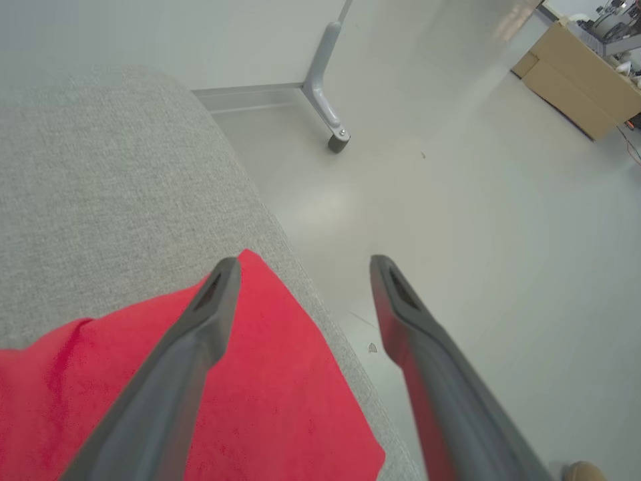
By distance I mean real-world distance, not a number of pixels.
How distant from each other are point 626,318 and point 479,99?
1.000 metres

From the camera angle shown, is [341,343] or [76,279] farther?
[341,343]

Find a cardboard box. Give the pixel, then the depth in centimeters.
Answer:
(579, 80), 170.3 centimeters

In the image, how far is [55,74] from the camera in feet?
0.805

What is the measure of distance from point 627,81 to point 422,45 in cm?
100.0

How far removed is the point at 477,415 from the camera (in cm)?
6.2

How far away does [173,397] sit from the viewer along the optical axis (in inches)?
2.47

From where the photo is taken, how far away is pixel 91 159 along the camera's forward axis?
0.218 metres

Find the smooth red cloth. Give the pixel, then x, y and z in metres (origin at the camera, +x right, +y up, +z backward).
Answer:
(266, 401), at (-0.028, -0.082, -0.168)

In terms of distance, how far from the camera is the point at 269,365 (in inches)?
7.08

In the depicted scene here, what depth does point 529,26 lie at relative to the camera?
8.293 ft

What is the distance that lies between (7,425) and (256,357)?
108mm

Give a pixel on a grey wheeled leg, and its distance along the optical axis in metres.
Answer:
(313,87), 0.841 metres

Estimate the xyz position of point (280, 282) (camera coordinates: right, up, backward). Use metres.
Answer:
(-0.027, -0.028, -0.214)

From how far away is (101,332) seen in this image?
14.7 cm

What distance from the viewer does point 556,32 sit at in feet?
5.381

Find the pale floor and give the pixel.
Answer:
(499,267)

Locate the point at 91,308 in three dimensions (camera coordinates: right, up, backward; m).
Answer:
(-0.126, -0.038, -0.170)

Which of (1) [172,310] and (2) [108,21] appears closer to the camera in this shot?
(1) [172,310]

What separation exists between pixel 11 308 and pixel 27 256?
0.031 meters

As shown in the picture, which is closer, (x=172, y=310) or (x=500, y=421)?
(x=500, y=421)
